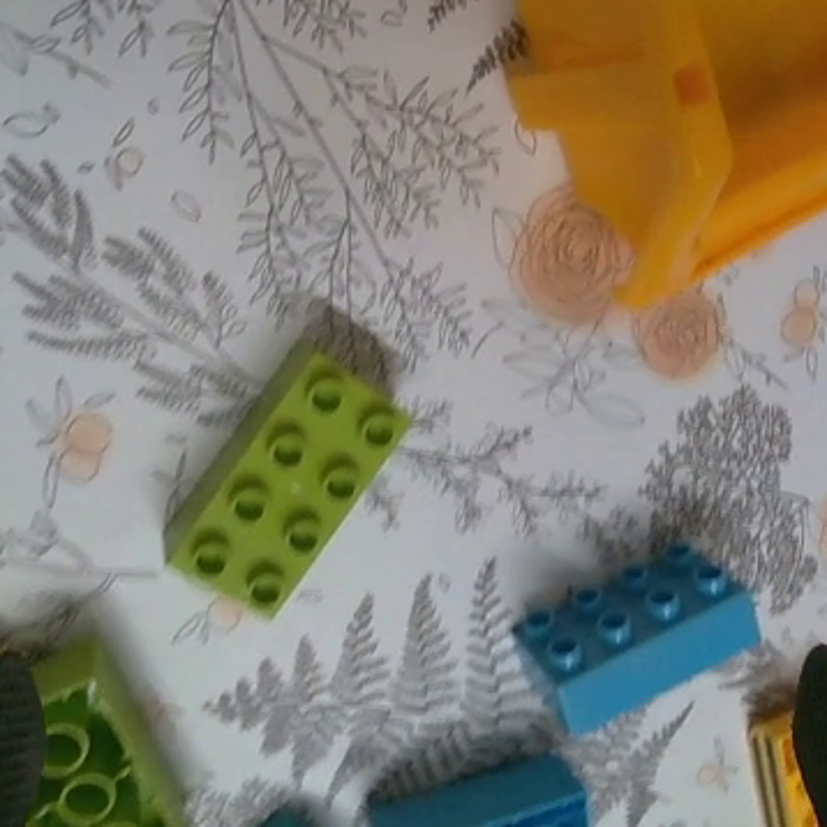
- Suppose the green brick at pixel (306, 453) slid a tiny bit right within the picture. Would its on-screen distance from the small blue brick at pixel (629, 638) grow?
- no
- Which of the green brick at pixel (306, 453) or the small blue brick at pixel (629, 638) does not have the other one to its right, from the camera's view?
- the small blue brick
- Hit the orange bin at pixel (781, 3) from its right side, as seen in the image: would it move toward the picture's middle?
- yes
